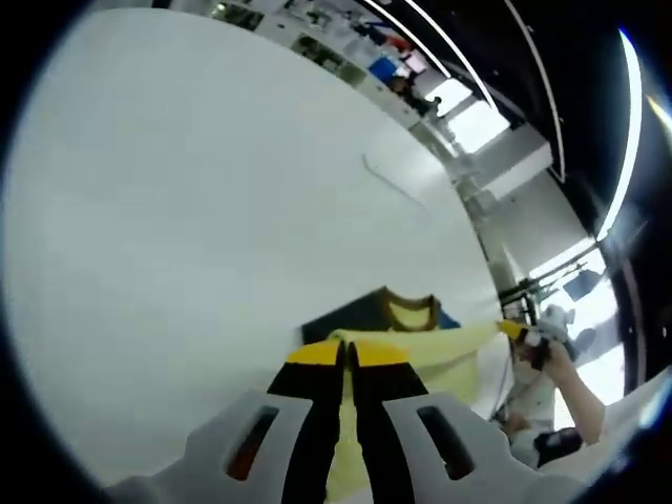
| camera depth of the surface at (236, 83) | 0.289 m |
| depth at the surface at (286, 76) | 0.429 m |
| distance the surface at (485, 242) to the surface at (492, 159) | 1.989 m |
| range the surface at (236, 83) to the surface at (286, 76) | 0.200 m |
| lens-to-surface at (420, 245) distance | 0.424 m |
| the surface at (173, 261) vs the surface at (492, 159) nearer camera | The surface at (173, 261) |
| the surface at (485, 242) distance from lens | 4.538 m |
